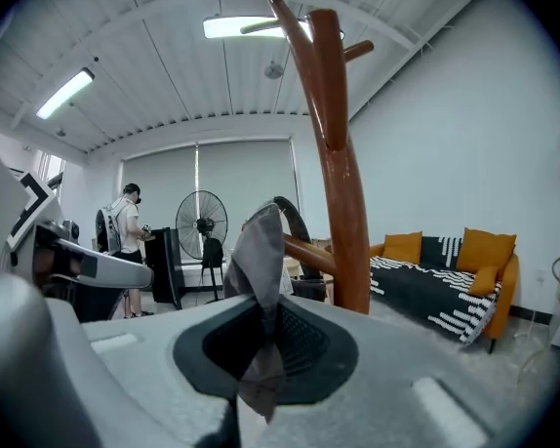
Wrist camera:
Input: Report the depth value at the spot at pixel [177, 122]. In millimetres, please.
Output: 1928 millimetres
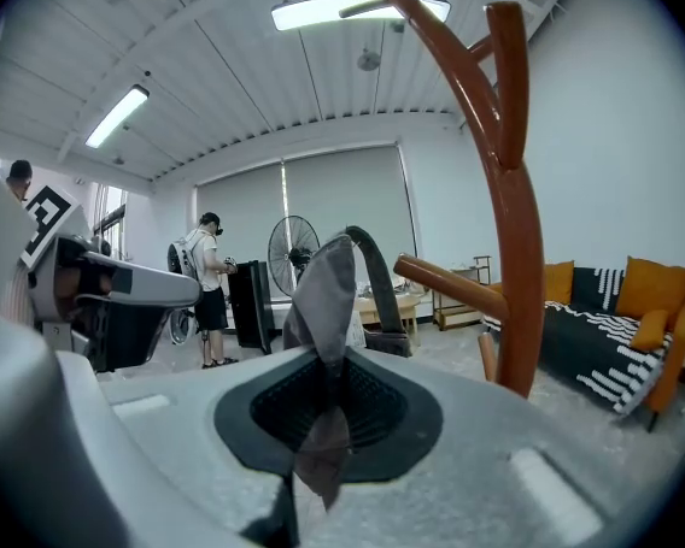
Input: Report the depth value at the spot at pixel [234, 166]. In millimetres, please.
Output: 2205 millimetres
